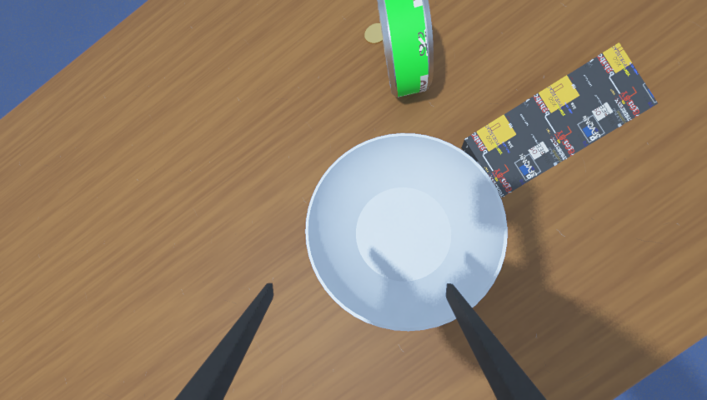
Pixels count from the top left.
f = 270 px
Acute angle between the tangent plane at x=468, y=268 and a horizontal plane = 58 degrees
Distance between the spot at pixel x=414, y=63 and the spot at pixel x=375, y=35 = 4.6 in
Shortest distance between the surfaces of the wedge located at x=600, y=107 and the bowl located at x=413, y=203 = 1.2 in
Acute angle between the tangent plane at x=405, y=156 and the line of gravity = 27 degrees
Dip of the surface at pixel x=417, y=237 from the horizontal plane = 0 degrees
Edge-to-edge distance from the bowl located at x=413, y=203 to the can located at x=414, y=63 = 1.9 in
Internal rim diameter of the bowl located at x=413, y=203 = 5.2 in
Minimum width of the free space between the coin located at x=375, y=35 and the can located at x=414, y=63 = 0.9 in
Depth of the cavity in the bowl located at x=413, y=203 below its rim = 2.0 in
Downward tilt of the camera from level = 71 degrees
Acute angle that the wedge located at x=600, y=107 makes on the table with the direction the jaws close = 30 degrees
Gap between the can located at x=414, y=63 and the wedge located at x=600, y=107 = 2.1 in
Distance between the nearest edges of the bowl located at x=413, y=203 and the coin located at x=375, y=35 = 5.7 in
